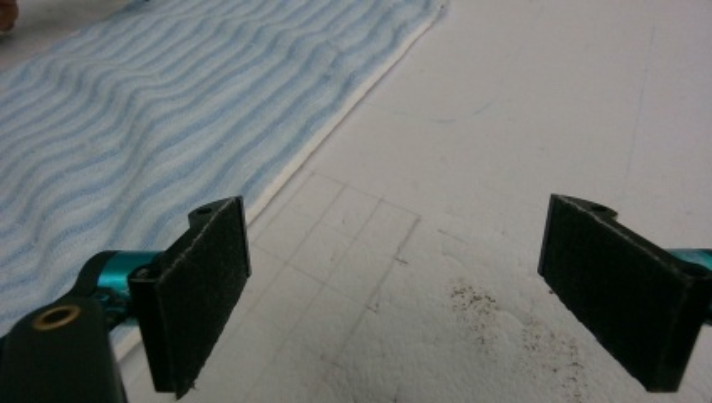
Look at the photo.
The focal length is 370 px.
Query: Tell me the distance between point [141, 130] and point [343, 116]. Report lengths in mm. Reply in plain English.
Result: I'd say 120 millimetres.
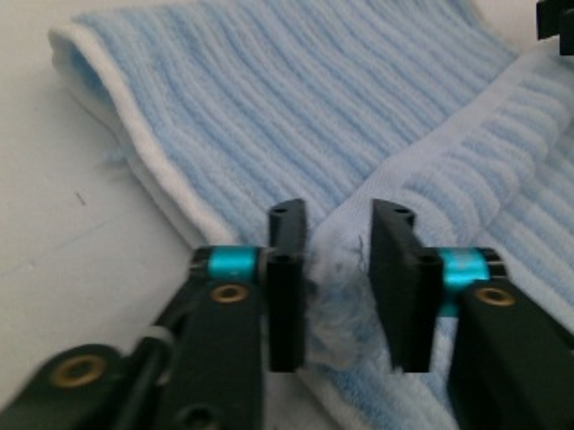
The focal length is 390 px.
Query: Tell me the distance between point [29, 310] and point [320, 25]. Report lengths in mm. Reply in plain English.
Result: I'd say 174 millimetres.
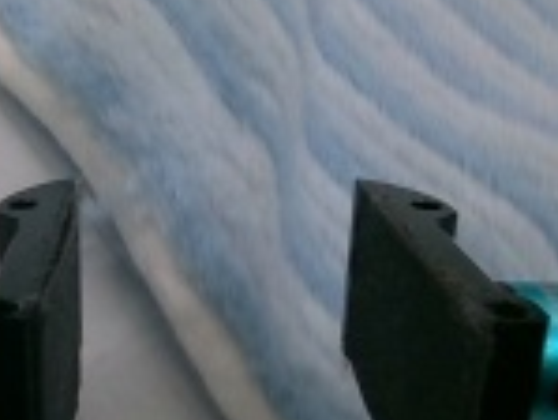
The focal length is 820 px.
Query: Tell me the distance between point [316, 260] and point [95, 125]. Report lengths in mm. Reply in plain English.
Result: I'd say 43 millimetres.
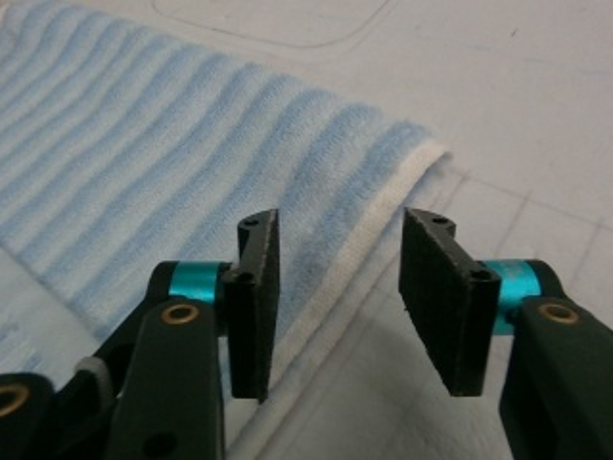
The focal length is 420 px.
Query: Tell me the distance between point [575, 37] and point [301, 393]. Report lengths in mm. Reply in plain English.
Result: I'd say 160 millimetres.
